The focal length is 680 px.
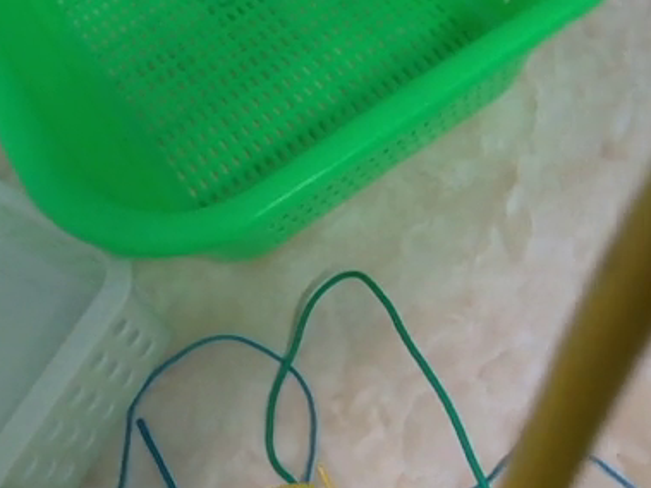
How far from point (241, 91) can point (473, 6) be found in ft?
0.43

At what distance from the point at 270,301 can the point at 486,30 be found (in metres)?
0.18

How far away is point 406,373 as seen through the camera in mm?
292

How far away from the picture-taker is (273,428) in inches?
11.43

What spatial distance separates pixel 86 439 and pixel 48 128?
0.13 meters

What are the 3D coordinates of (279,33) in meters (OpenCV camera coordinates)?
(-0.025, -0.115, 0.376)

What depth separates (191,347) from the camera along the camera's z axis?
1.013ft

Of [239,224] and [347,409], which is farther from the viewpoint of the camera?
[347,409]

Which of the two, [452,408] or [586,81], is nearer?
[452,408]

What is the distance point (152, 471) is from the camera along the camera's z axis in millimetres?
290

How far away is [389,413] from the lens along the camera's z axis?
0.29m

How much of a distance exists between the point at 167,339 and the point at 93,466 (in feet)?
0.21

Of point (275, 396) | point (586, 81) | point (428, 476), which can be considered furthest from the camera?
point (586, 81)

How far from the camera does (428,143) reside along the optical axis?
331 mm

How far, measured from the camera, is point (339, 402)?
29.1 cm

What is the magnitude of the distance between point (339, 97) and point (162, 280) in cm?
13.0

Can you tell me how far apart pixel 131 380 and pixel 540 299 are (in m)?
0.18

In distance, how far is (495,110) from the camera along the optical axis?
342 millimetres

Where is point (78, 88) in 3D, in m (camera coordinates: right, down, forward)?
(-0.125, -0.078, 0.348)

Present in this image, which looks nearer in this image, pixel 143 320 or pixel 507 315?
pixel 143 320

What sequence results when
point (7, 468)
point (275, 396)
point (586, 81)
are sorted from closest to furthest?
1. point (7, 468)
2. point (275, 396)
3. point (586, 81)

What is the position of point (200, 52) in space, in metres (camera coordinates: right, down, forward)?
(-0.069, -0.105, 0.378)

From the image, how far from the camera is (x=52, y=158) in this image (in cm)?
24.9
